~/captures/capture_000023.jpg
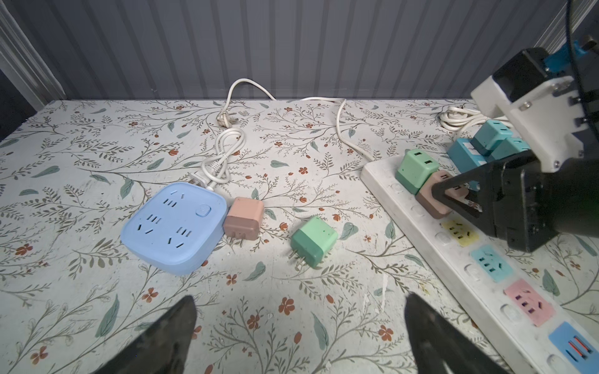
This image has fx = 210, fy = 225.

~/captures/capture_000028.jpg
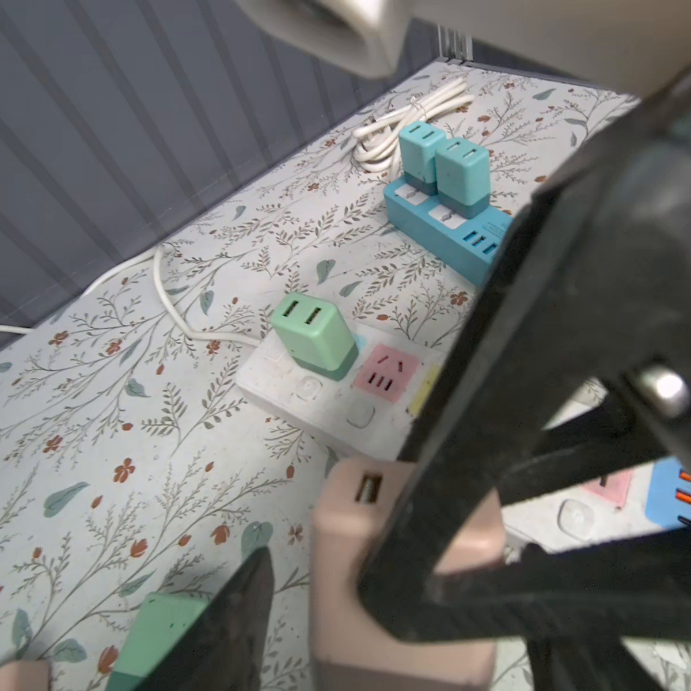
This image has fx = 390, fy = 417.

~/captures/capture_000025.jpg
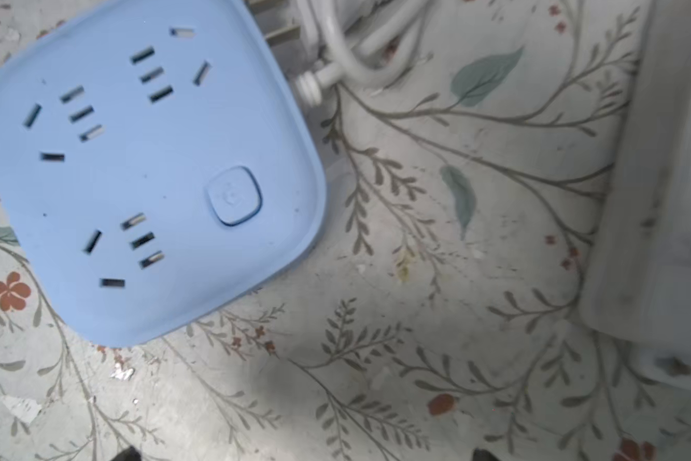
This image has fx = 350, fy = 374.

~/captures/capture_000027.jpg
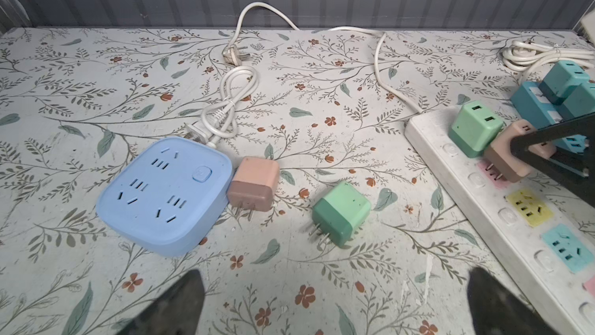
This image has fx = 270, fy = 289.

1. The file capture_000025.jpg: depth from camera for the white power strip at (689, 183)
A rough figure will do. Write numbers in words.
eleven centimetres
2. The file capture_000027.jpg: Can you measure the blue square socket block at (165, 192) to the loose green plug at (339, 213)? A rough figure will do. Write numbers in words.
sixteen centimetres
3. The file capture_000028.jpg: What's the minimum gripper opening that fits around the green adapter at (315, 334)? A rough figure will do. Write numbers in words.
six centimetres
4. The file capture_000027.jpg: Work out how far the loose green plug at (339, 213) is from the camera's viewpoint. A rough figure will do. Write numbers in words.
twenty-five centimetres
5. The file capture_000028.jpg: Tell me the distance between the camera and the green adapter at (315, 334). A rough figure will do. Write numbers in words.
twenty-two centimetres
